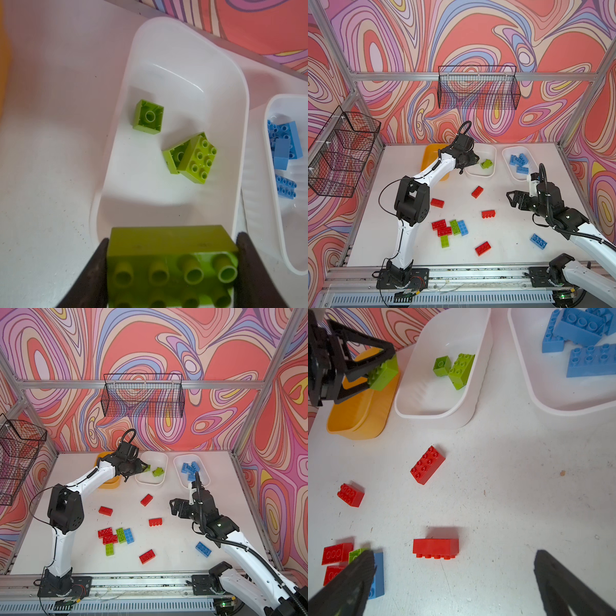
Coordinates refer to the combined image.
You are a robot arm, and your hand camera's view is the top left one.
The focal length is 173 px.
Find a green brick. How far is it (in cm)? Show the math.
Location: (168, 256)
Edge pixels: (106, 266), (237, 266)
Apparent size = 237 − 106 = 131 px
True size ≈ 5.8 cm
Distance from the camera = focal length × true size / apparent size = 173 × 5.8 / 131 = 7.7 cm
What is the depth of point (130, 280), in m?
0.075
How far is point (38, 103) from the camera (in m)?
0.188
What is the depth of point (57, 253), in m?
0.185
